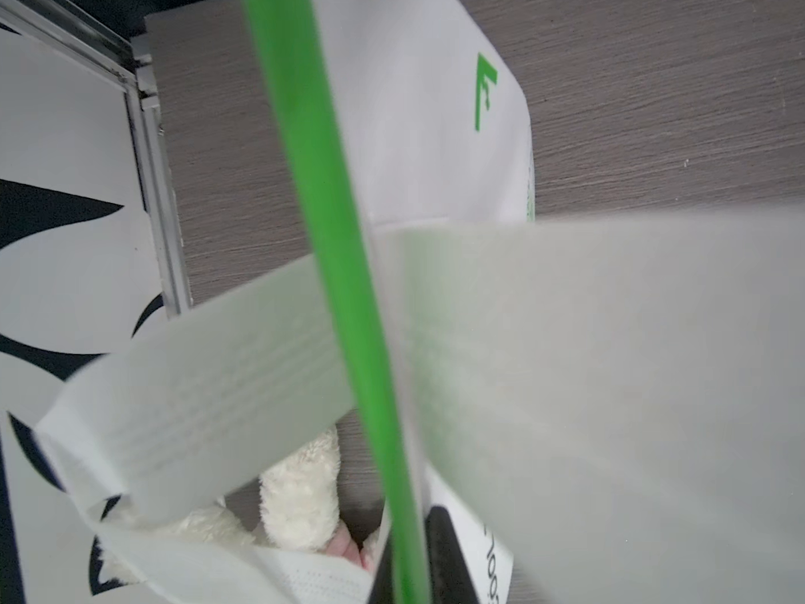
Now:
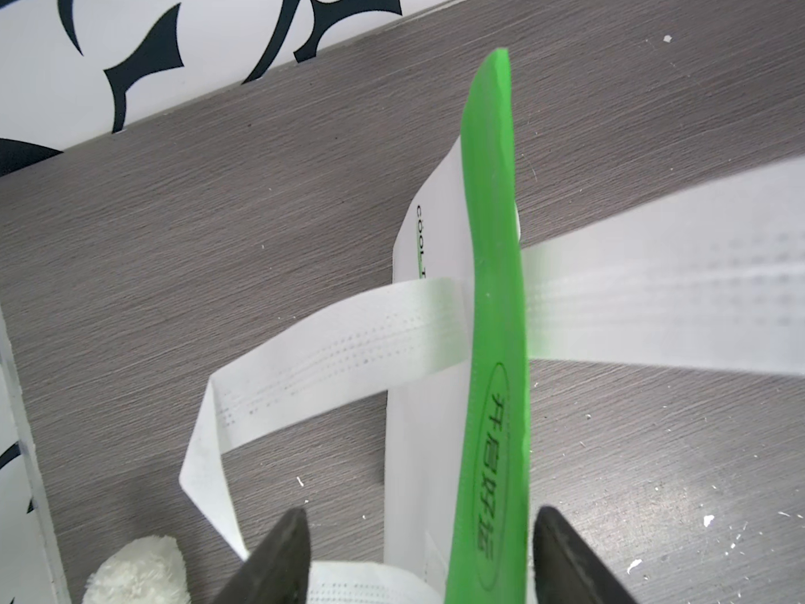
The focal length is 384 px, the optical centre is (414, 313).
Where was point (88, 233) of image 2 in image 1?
[261, 88]
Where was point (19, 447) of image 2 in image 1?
[162, 299]
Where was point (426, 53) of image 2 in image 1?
out of view
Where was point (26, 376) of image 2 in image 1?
[187, 229]
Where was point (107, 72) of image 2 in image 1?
out of view
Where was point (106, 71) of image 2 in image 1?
out of view
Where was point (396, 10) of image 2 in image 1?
out of view
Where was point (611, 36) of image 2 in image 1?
out of view
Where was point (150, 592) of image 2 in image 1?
[321, 458]
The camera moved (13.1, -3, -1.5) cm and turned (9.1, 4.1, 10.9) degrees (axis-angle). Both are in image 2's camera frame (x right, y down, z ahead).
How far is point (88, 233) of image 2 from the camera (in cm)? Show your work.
Same point in image 1: (261, 88)
Lens distortion: small, but non-square pixels can throw off triangulation
Depth ≈ 38.6 cm
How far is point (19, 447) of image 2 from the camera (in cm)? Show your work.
Same point in image 1: (162, 299)
Lens distortion: small
With the camera's turn undone = (162, 299) rotated by (-9.1, -4.1, -10.9) degrees = (124, 415)
Disparity in x = 124 − 19 = 105 px
Pixels from centre = 124 − 414 = -290 px
Depth = (focal length × move right − pixels from centre × move ahead) ÷ disparity = (384 × 13.1 − (-290) × (-1.5)) ÷ 105 = (5030.4 − 435) ÷ 105 = 4595.4 ÷ 105 = 43.8 cm
